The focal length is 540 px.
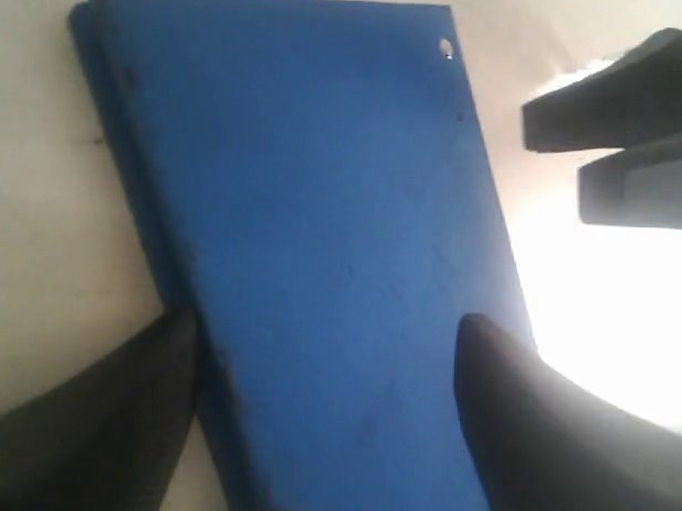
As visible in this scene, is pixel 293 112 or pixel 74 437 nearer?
pixel 74 437

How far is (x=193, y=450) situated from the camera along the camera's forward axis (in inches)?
4.83

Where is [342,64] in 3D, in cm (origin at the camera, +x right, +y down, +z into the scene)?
(0.0, -5.7, 15.8)

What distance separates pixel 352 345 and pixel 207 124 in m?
0.067

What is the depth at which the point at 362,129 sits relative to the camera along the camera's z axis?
0.160 meters

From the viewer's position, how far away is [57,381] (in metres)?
0.108

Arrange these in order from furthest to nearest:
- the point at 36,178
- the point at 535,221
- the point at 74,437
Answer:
the point at 535,221 > the point at 36,178 > the point at 74,437

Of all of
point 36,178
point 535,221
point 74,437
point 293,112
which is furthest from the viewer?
point 535,221

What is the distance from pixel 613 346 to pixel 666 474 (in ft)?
1.196

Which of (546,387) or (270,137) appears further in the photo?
(270,137)

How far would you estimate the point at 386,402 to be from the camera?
15.0 cm

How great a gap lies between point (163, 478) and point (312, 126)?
91mm

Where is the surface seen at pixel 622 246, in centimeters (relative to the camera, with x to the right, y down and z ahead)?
(23.3, -0.8, 45.2)

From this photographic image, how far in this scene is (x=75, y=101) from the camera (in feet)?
0.396

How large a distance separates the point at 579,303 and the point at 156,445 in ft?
1.040

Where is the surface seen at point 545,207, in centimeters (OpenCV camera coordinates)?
(12.5, -3.0, 33.2)

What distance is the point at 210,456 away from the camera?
0.125 meters

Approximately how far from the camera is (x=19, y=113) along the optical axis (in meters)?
0.112

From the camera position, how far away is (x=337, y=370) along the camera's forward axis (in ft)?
0.454

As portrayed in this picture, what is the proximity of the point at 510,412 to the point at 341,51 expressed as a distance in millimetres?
112

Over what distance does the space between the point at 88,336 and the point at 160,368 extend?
30mm

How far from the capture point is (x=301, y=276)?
135mm

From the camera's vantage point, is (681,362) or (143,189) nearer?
(143,189)
